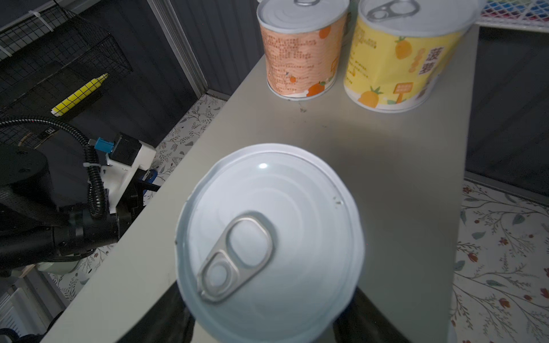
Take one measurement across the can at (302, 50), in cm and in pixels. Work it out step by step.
Real size: about 6.5 cm
Endpoints: (264, 50), (340, 50)
Size in pixels = 340 - 264 = 76 px
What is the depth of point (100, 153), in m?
0.245
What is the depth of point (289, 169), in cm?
8.3
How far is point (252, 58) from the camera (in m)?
0.584
